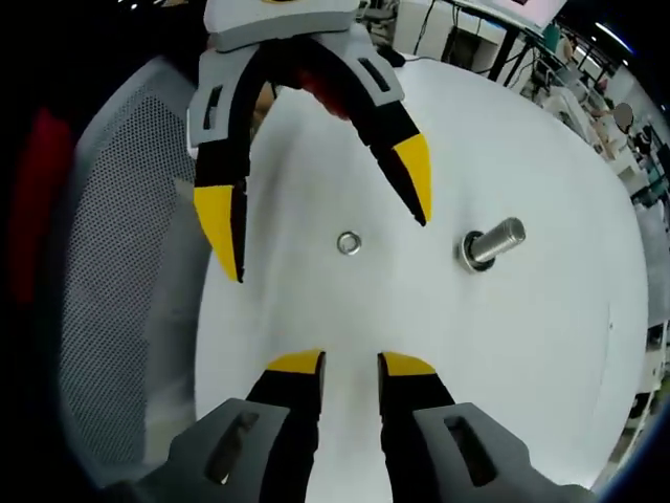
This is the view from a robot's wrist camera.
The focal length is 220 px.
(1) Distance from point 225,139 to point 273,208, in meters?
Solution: approximately 0.107 m
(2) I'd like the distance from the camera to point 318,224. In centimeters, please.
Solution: approximately 18.3 cm
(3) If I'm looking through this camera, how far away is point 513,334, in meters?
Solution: approximately 0.154 m
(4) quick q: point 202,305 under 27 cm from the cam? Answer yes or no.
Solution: yes
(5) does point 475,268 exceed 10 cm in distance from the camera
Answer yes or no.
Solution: yes
